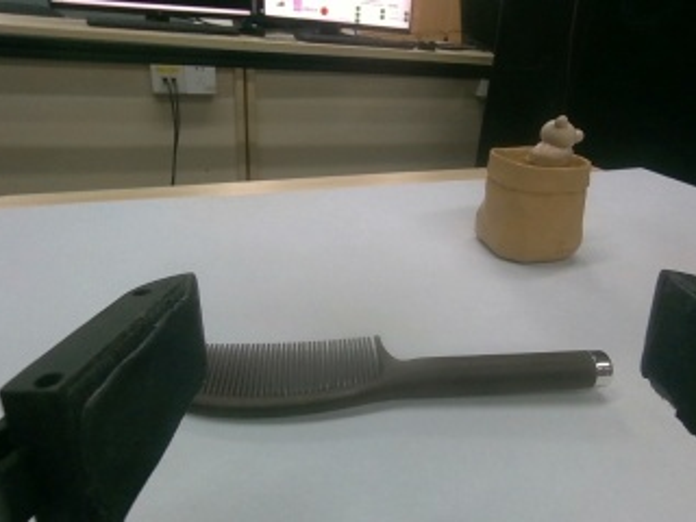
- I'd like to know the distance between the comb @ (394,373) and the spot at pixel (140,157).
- 53.8 inches
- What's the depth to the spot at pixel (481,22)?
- 73.8 inches
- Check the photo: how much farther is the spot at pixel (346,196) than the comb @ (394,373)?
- 9.4 inches
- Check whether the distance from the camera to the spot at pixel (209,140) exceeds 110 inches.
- no
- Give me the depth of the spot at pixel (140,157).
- 54.9 inches
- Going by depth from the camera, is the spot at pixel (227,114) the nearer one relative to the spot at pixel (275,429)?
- no
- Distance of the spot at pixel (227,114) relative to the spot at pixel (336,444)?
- 55.1 inches
